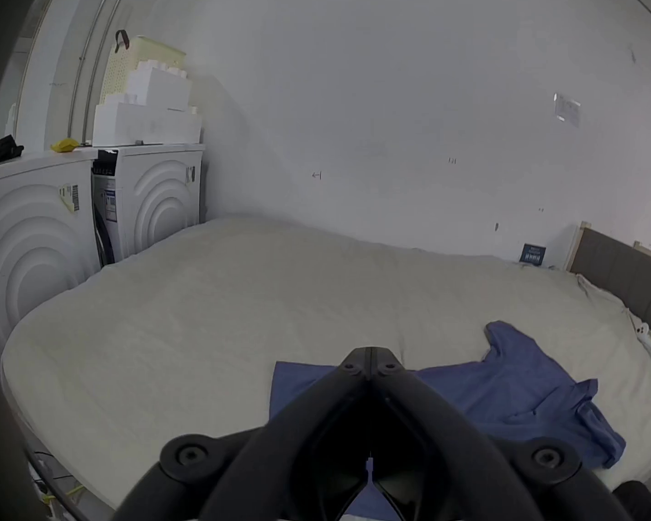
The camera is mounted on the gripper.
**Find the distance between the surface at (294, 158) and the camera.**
Estimated at 1.218 m.

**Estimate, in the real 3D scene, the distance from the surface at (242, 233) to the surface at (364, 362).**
Close to 1.009 m.

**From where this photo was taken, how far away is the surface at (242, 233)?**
The surface at (242, 233) sits about 1.031 m away.

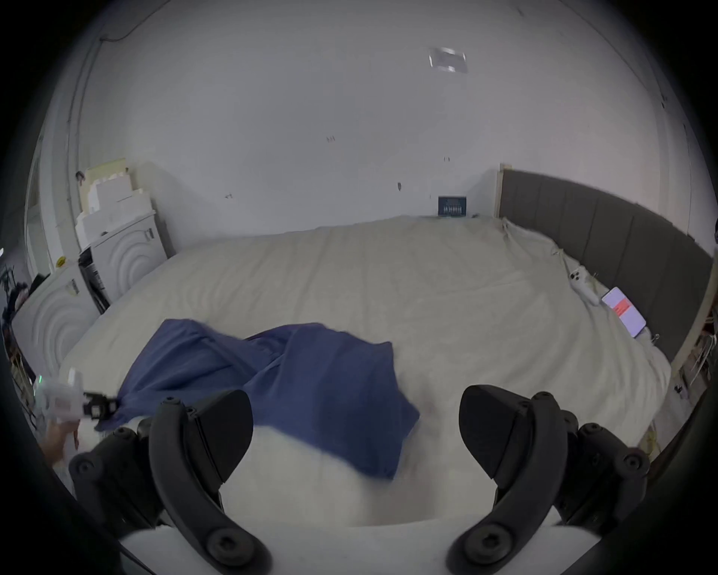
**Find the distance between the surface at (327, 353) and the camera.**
Estimated at 0.315 m.

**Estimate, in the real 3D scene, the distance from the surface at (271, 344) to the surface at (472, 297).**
Close to 0.428 m.

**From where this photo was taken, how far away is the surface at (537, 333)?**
The surface at (537, 333) sits about 0.317 m away.

